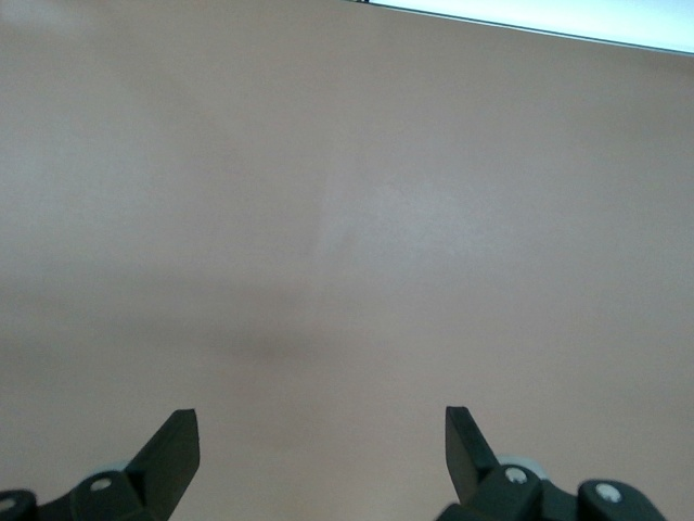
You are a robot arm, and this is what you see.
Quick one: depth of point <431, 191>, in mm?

622 mm.

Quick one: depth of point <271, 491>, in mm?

635 mm.

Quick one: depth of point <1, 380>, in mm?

631 mm.

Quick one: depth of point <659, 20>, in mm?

595 mm.

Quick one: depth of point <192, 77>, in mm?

617 mm.

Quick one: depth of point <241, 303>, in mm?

628 mm.

